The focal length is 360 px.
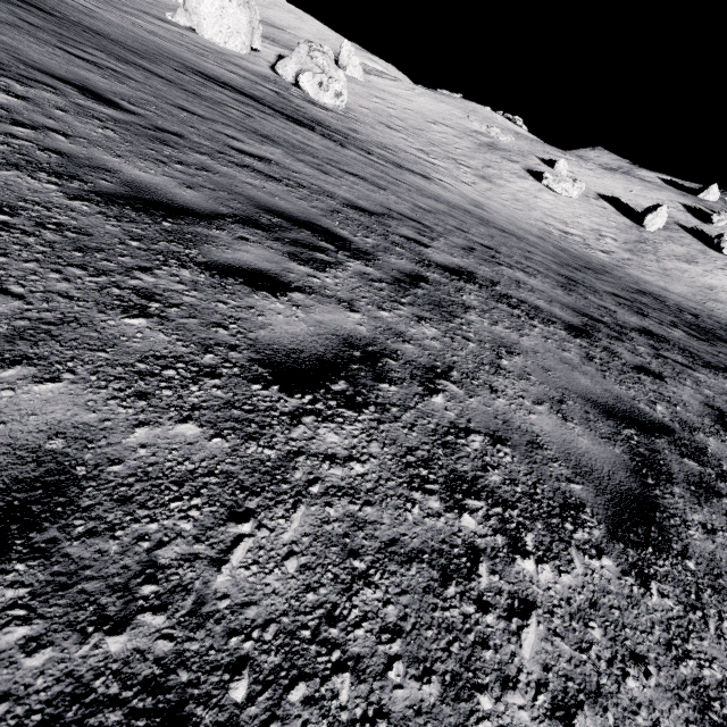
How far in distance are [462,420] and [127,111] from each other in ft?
20.3

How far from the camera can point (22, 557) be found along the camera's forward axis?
94 cm

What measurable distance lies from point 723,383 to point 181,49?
24.4m

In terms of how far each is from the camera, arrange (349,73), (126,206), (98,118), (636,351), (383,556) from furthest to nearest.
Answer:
(349,73), (636,351), (98,118), (126,206), (383,556)

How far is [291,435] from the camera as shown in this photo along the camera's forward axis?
162 cm

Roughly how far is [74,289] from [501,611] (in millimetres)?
2379

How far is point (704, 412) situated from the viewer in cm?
488

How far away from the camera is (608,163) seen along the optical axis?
2333 inches

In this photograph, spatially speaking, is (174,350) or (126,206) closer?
(174,350)

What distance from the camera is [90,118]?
4105mm

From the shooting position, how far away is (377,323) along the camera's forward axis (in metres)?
2.92

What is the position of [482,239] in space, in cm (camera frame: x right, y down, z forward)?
(321, -337, 984)

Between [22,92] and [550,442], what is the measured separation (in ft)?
20.0

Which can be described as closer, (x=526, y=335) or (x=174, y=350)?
(x=174, y=350)

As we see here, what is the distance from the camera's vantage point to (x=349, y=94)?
30.1 metres

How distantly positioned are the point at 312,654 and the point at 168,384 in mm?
1147

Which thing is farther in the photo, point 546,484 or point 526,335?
point 526,335

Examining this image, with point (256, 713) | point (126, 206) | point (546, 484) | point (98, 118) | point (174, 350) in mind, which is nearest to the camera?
point (256, 713)

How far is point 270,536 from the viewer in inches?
48.7

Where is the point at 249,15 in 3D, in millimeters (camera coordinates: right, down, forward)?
(-7945, -24230, 25297)

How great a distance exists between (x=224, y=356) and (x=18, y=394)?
782 millimetres

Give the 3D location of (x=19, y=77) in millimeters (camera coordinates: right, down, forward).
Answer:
(-3995, -3322, 4227)

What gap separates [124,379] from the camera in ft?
4.90
